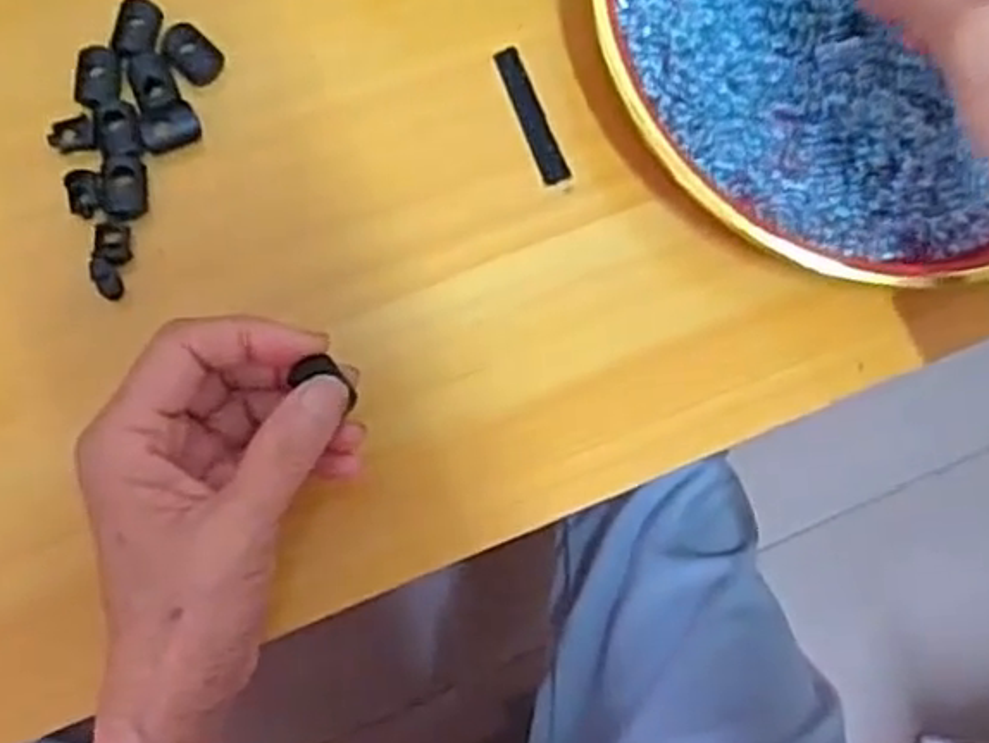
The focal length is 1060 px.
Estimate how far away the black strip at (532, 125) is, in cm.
38.8
